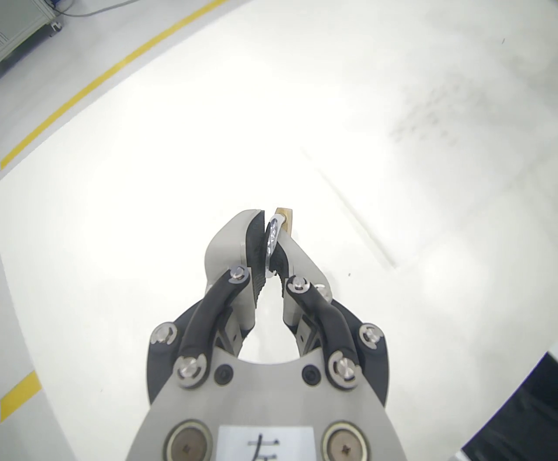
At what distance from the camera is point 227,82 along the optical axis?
0.899 feet

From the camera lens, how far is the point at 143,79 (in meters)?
0.29

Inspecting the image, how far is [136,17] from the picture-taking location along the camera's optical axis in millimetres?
1507

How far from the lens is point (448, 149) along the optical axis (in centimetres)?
21.6

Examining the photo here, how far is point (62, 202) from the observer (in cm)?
25.8

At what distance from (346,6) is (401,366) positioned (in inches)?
18.60

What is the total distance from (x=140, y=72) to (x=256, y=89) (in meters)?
0.19

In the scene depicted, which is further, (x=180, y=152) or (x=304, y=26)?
(x=304, y=26)

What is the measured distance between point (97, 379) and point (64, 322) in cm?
7.6

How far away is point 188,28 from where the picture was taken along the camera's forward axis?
4.518 ft

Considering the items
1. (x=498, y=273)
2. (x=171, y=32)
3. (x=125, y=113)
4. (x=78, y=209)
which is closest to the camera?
(x=498, y=273)

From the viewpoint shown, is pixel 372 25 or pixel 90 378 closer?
pixel 90 378

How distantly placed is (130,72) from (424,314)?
1.97 m

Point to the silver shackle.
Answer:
(270,238)

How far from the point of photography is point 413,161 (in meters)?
0.22

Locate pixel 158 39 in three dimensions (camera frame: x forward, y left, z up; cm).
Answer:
(138.9, 81.5, 136.5)

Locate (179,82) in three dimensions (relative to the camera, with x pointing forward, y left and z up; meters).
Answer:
(0.284, 0.130, 0.209)

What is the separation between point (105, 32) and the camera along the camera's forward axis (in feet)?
4.96

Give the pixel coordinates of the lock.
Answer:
(284, 217)
